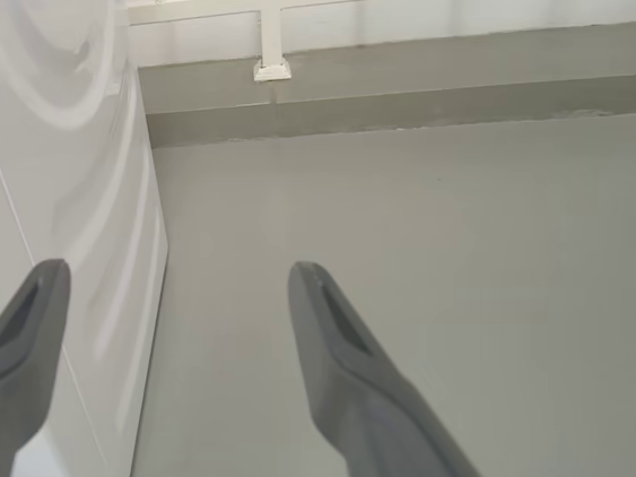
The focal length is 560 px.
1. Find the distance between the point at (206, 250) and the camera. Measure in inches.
29.4 in.
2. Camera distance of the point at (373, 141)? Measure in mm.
961 mm.
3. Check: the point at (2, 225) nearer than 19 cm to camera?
No.
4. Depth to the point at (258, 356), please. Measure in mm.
618 mm.
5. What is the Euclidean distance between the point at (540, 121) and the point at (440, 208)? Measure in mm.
295 mm.
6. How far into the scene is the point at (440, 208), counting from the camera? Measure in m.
0.825 m.
